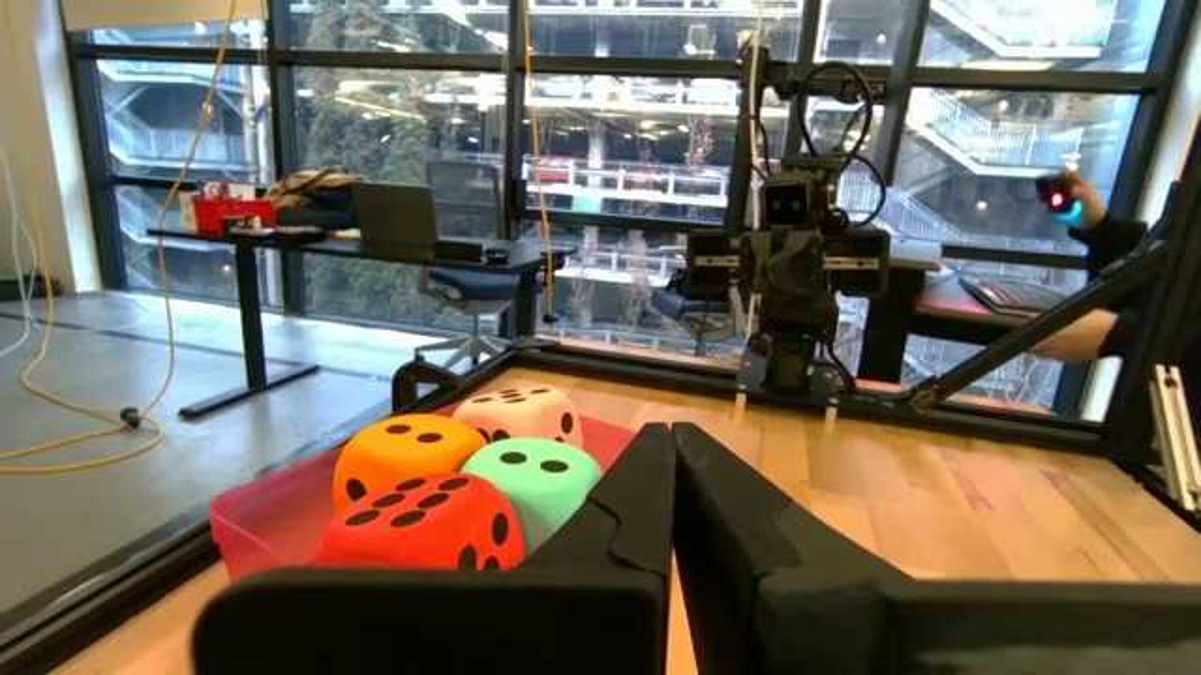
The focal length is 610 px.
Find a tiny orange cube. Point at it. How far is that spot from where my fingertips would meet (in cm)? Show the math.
Where the fingertips would meet: at (662, 450), depth ≈ 11.0 cm
Tiny orange cube: at (410, 447), depth ≈ 34.6 cm
Forward = object depth - fingertip depth = 34.6 - 11.0 = 23.6 cm
Right of the fingertips ≈ -12.2 cm
Down from the fingertips ≈ 3.9 cm
Total distance = sqrt(forward^2 + right^2 + down^2) = sqrt(23.6^2 + (-12.2)^2 + 3.9^2) = 26.9 cm
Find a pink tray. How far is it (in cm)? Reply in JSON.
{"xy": [269, 516], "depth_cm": 35.1}
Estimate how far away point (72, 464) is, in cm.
195.8
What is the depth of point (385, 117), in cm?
288.6
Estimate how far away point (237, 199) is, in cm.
223.6
